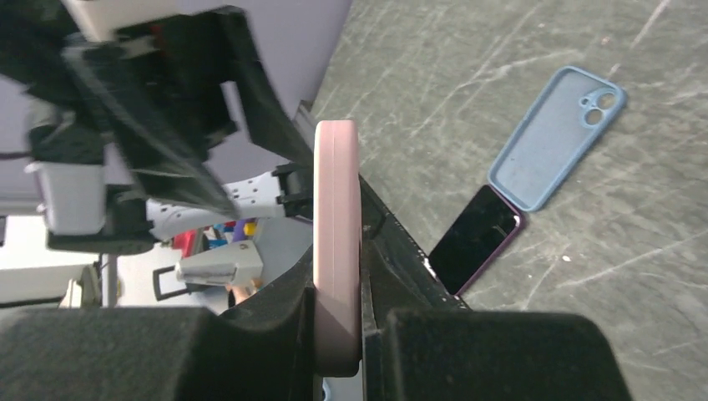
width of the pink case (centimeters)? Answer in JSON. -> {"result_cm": 1.2}
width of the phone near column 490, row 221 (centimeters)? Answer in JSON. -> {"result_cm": 7.0}
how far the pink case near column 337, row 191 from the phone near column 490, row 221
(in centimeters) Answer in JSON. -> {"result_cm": 38.5}
